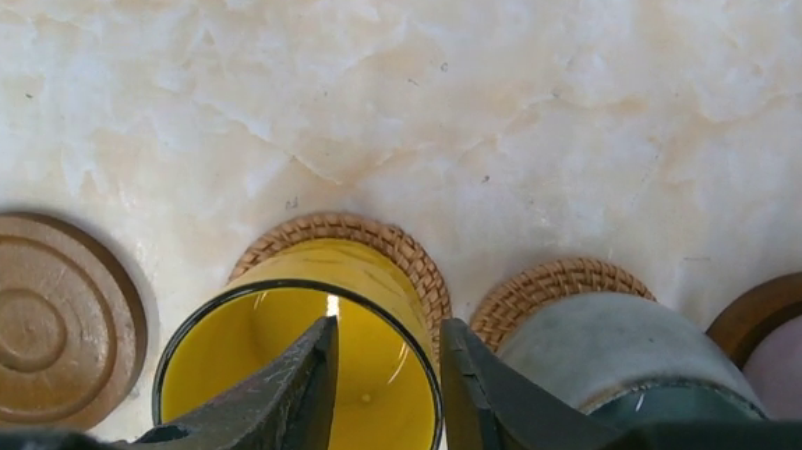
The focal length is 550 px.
Prompt: how much to nudge the hand left or right for the grey cup seen at (613, 344)
Round it.
Response: 0.07 meters right

Prompt: which way to nudge the arm for the pale purple cup seen at (801, 358), left or right
Response: Right

Prompt: How far does the hand need to go straight ahead to be even with the woven coaster seen at (354, 236)? Round it.
Response: Approx. 0.08 meters

Prompt: Does the woven coaster seen at (354, 236) sit on the left-hand side of the gripper in this picture? (yes/no)
Response: Yes

